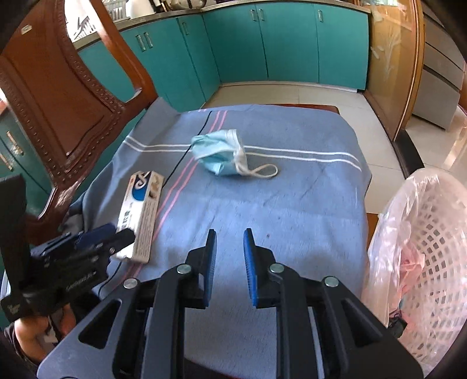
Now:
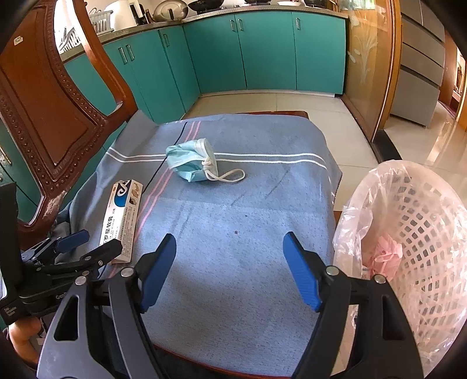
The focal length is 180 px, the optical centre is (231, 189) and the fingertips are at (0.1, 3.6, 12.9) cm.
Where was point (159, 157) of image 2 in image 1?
[181, 148]
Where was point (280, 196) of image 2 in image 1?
[315, 199]
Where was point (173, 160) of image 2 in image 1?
[199, 150]
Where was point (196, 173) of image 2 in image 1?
[225, 165]
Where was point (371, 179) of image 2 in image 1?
[409, 188]
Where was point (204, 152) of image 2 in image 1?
[236, 142]
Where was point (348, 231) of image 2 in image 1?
[390, 244]
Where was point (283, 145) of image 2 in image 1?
[317, 142]
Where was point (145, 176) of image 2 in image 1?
[166, 167]
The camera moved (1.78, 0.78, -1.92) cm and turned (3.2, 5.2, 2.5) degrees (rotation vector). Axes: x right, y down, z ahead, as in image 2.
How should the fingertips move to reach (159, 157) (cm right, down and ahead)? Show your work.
Same point in image 1: (181, 148)
Lens distortion: small
Without the rotation = (181, 148) rotated by (-3.2, -5.2, -2.5) degrees = (162, 160)
Shift in x = 162 − 159 = 3 px, too small to triangulate
Estimated depth ≈ 31.0 cm
Right of the camera ≈ -13.3 cm
Down from the camera ≈ -5.8 cm
Offset = (right, down, depth) − fingertips = (-13.3, -5.8, 31.0) − (0.1, 3.6, 12.9) = (-13.4, -9.4, 18.1) cm
Between the fingers? no
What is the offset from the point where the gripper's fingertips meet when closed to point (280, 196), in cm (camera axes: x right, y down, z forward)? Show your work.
Same point in image 1: (315, 199)
Lens distortion: too large to triangulate
Estimated depth ≈ 20.6 cm
Right of the camera ≈ 5.8 cm
Down from the camera ≈ 0.9 cm
Offset = (right, down, depth) − fingertips = (5.8, 0.9, 20.6) − (0.1, 3.6, 12.9) = (5.7, -2.7, 7.7) cm
Between the fingers? no
